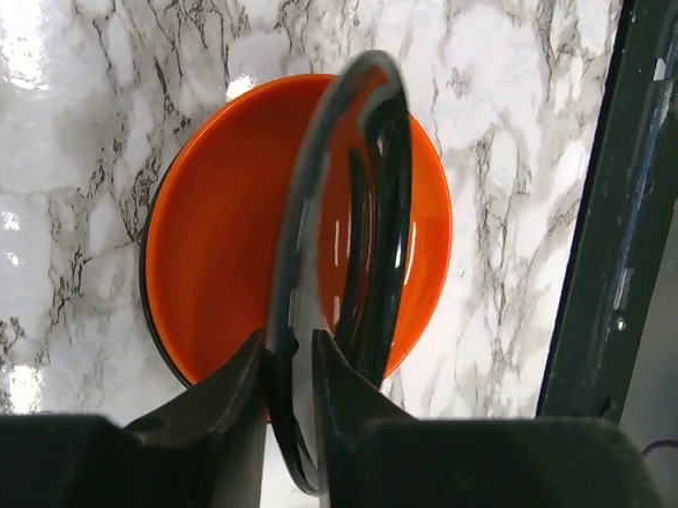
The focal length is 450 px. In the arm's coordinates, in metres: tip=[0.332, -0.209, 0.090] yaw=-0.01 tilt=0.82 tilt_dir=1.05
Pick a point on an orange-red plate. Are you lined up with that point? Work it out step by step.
Orange-red plate: pixel (229, 221)
Where the gripper would land if lowered vertically: (240, 307)
Offset right in the image ~ -0.004 m
Offset up in the image ~ 0.037 m
Image right, in the arm's axes = (cos(yaw), sin(yaw)) = (cos(-0.01), sin(-0.01)) = (1.000, -0.010)
Image up, in the arm's axes = (-sin(yaw), cos(yaw)) = (0.010, 1.000)
Move = offset right * image right + offset up * image up = -0.004 * (1.000, -0.010) + 0.037 * (0.010, 1.000) = (-0.004, 0.037) m
Target = tip + move = (0.332, -0.209) + (-0.004, 0.037) = (0.328, -0.172) m
Length of the move = sqrt((-0.004)**2 + 0.037**2) = 0.037 m
Lined up (within 0.02 m)? 0.037 >= 0.02, so no
